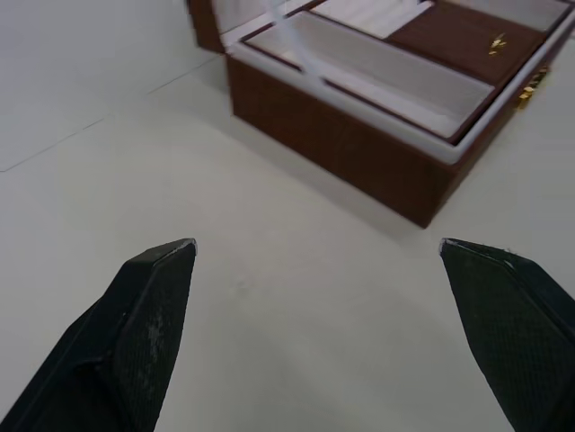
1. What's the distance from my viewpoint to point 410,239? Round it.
Point 410,239 sits about 8 in away.
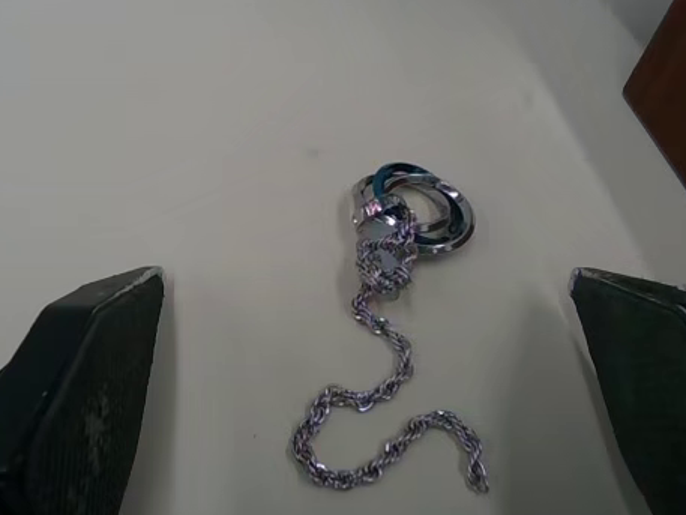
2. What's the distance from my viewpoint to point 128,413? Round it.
Point 128,413 sits about 3 in away.
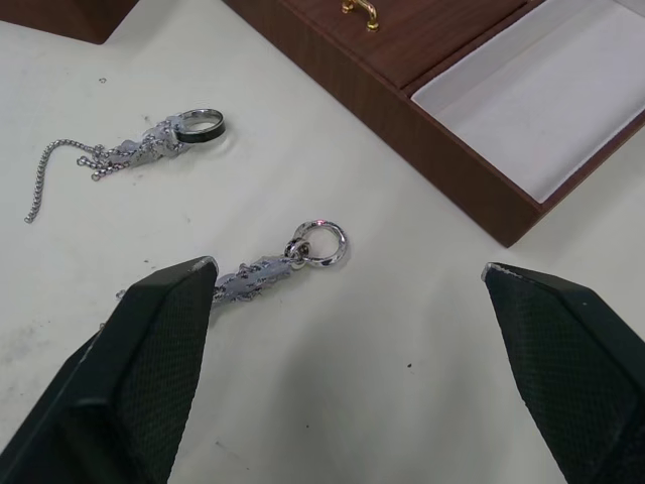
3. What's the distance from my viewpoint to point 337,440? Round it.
Point 337,440 sits about 5 in away.
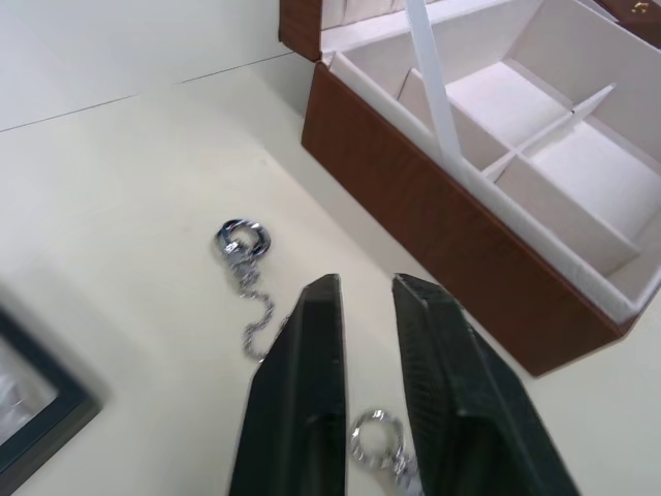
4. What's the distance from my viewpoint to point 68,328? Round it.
Point 68,328 sits about 6 in away.
